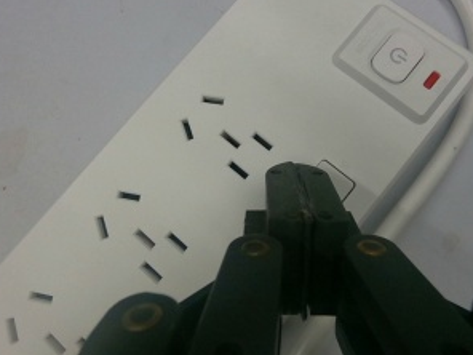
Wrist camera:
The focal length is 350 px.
To shrink the gap between the white power strip and the switch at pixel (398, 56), which way in the picture should the white power strip be slid, left or right?
right
If a gripper meant to grasp the leftmost of the white power strip or the switch in the image slipped onto the other one, which did it end up grasping?
the switch
